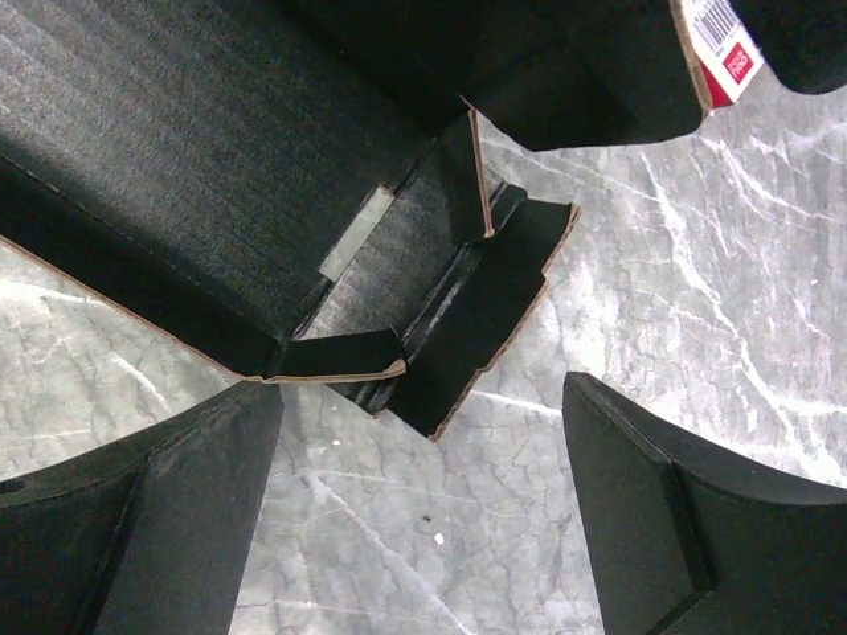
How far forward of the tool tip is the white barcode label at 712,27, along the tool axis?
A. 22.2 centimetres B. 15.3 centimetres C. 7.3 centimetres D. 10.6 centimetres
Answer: D.
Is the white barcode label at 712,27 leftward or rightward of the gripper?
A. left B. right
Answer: B.
